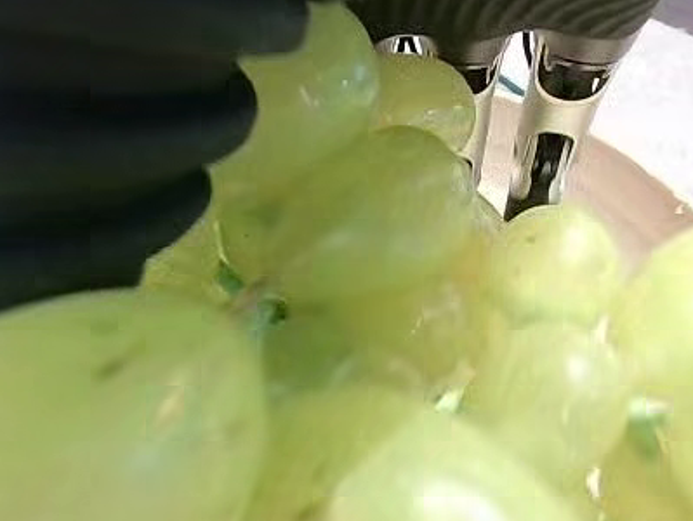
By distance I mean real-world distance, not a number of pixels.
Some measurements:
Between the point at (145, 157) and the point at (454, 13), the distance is 6.0 cm.
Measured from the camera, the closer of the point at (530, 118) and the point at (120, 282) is the point at (120, 282).
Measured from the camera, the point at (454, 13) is 9.4 cm away.
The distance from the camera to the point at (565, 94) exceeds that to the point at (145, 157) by 6.0 cm.
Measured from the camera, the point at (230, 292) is 9.2 cm away.
